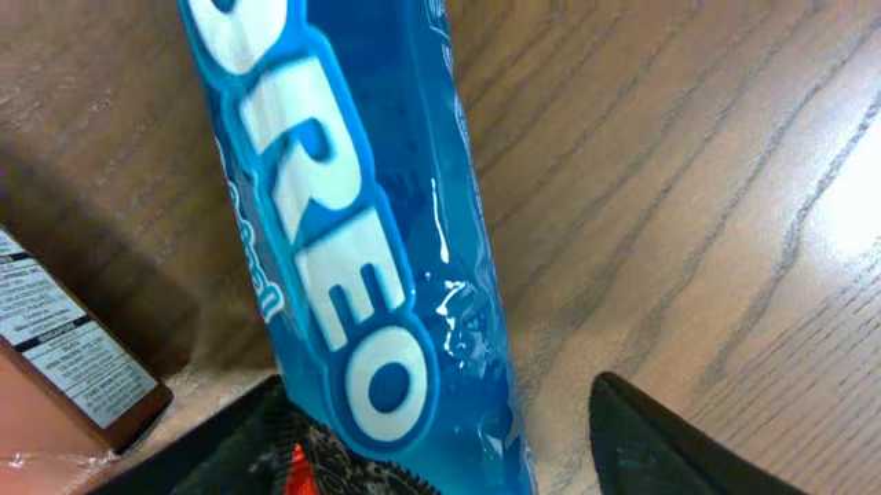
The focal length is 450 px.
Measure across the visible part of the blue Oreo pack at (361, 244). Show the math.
Real size ≈ 3.8 cm
Endpoints: (249, 266), (482, 222)
Size in the image = sqrt((482 - 249)^2 + (266 - 222)^2) = 237 px
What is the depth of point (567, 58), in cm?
10.5
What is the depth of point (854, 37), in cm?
11.4
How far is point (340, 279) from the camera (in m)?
0.066
